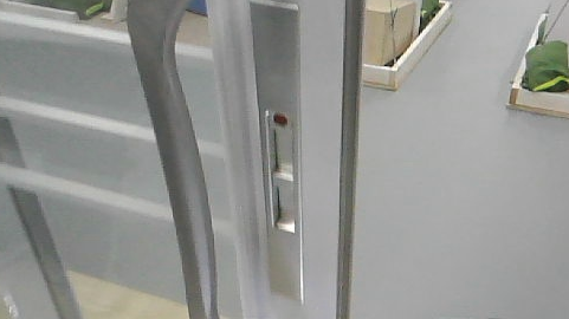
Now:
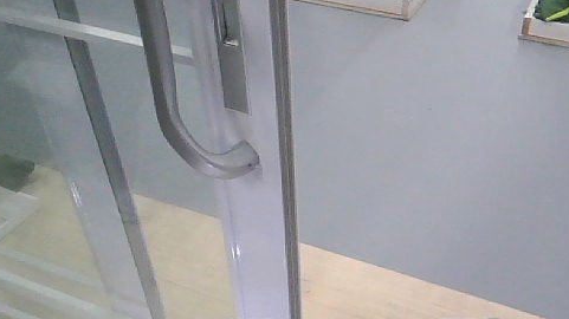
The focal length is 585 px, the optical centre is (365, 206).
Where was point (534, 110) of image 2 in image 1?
[526, 182]
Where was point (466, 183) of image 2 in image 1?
[460, 262]
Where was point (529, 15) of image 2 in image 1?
[516, 86]
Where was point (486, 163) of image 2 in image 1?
[481, 240]
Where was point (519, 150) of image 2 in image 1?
[514, 225]
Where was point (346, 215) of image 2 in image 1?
hidden
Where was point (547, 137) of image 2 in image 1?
[542, 211]
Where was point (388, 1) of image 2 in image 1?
[375, 72]
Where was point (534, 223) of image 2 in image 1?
[534, 307]
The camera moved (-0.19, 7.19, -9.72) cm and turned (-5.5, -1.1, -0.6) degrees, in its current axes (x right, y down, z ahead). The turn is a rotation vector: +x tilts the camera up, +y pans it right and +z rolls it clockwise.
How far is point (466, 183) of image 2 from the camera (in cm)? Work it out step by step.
Match in image 1: (460, 262)
Lens distortion: small
Without the rotation = (460, 262) rotated by (5.5, 1.1, 0.6) degrees = (471, 207)
Shift in y = 207 - 183 = 24 px
Pixels from centre = 207 - 206 = 1 px
Depth = (focal length × move down - pixels from centre × move ahead) / shift = (585 × 7.19 - 1 × (-9.72)) / 24 = (4206.15 - (-9.72)) / 24 = 4215.87 / 24 = 175.7 cm
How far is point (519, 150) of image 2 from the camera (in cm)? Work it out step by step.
Match in image 1: (514, 225)
Lens distortion: small
Without the rotation = (514, 225) rotated by (5.5, 1.1, 0.6) degrees = (526, 170)
Shift in y = 170 - 150 = 20 px
Pixels from centre = 170 - 206 = -36 px
Depth = (focal length × move down - pixels from centre × move ahead) / shift = (585 × 7.19 - (-36) × (-9.72)) / 20 = (4206.15 - 349.92) / 20 = 3856.23 / 20 = 192.8 cm
